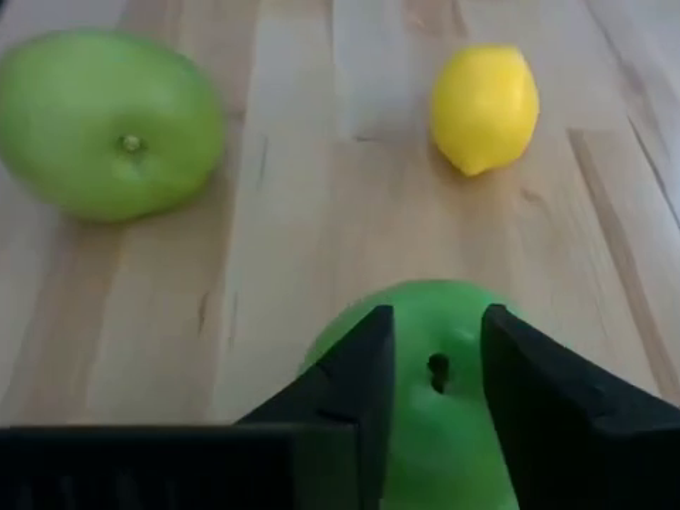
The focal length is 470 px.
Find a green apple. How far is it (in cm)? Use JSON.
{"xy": [102, 115], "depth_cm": 16.1}
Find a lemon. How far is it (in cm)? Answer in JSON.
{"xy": [483, 94], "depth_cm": 20.4}
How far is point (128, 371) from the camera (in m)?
0.17
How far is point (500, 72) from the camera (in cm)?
20.9
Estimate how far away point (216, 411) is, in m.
0.17
